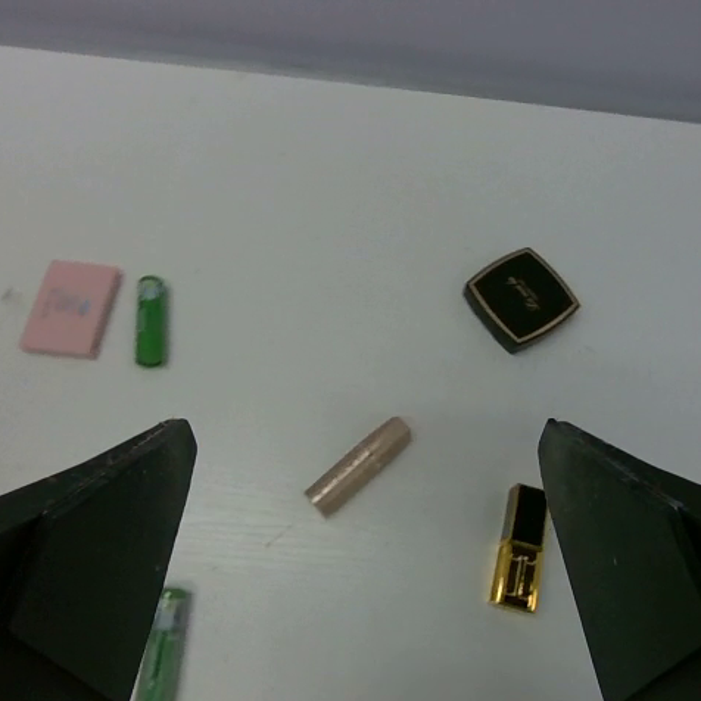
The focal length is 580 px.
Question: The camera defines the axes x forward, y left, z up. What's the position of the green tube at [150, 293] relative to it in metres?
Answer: (0.422, 0.155, 0.042)

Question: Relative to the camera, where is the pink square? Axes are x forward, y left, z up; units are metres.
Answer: (0.424, 0.214, 0.032)

